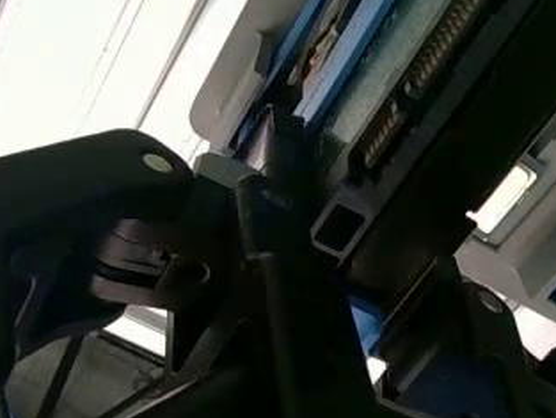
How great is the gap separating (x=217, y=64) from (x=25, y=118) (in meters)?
0.08

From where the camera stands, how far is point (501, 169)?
11.3 centimetres

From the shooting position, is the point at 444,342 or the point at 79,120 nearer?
the point at 444,342

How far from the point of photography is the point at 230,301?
10.1 centimetres

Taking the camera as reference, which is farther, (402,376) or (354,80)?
(354,80)

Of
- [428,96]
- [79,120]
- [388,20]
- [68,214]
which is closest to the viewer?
[68,214]

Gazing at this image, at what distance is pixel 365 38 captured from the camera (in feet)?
0.48

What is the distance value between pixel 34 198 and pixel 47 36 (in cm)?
19.1

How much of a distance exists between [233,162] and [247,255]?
3.2 cm

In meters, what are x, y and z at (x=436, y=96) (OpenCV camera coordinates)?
(0.025, -0.018, 0.112)

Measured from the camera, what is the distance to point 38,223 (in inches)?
3.45

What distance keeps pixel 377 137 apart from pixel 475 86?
0.065 ft

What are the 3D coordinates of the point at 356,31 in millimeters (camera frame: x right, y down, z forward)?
(17, -39, 154)

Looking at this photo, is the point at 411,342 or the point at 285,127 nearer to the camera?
the point at 411,342

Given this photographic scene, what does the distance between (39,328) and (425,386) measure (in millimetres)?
61

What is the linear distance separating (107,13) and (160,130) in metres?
0.05

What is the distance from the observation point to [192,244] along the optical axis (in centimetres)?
10.9

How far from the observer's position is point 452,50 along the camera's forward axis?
109 mm

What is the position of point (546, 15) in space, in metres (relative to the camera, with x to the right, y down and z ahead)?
(0.038, -0.027, 0.099)

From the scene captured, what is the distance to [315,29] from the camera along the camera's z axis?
0.664 feet

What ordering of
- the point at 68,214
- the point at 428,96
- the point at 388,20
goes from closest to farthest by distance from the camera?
1. the point at 68,214
2. the point at 428,96
3. the point at 388,20

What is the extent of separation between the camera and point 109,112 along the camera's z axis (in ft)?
0.91

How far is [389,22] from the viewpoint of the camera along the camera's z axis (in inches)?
5.62
